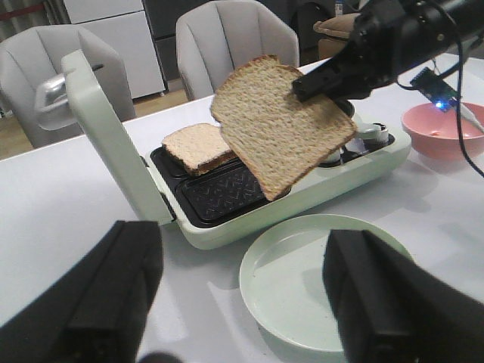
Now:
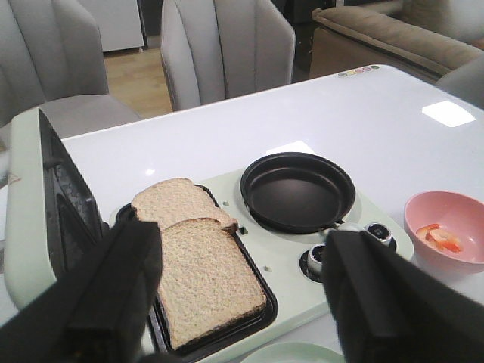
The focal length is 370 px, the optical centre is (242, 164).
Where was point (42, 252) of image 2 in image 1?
[95, 86]
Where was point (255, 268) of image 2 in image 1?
hidden
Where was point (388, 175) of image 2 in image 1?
[390, 112]
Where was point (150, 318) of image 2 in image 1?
[185, 206]
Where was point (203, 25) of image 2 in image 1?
[214, 40]
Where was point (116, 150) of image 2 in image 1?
[145, 130]
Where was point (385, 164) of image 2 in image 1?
[387, 106]
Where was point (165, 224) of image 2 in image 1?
[190, 149]
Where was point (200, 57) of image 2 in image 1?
[213, 69]
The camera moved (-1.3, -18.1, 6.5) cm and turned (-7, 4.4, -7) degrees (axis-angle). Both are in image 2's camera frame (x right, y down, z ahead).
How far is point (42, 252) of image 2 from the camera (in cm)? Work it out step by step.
In image 1: (95, 86)
Lens distortion: small
Without the rotation = (95, 86) rotated by (7, -4.4, 7) degrees = (69, 13)
Disparity in y = 13 - 252 = -239 px
Pixels from centre = 13 - 164 = -151 px
Depth = (focal length * move down - pixels from centre * move ahead) / disparity = (370 * (-18.1) - (-151) * 6.5) / (-239) = (-6697 - (-981.5)) / (-239) = -5715.5 / (-239) = 23.9 cm
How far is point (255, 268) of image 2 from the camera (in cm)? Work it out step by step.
In image 1: hidden, so can't triangulate
Depth ~ 45.2 cm
